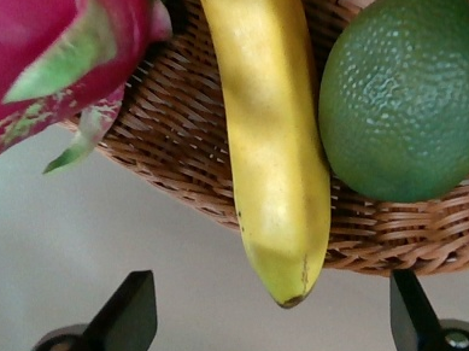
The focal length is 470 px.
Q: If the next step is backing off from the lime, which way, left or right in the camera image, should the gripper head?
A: left
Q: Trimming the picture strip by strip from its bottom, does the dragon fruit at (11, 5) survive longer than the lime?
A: yes
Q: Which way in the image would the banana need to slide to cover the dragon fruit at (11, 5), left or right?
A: left
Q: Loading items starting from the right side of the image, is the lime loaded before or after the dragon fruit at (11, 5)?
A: before
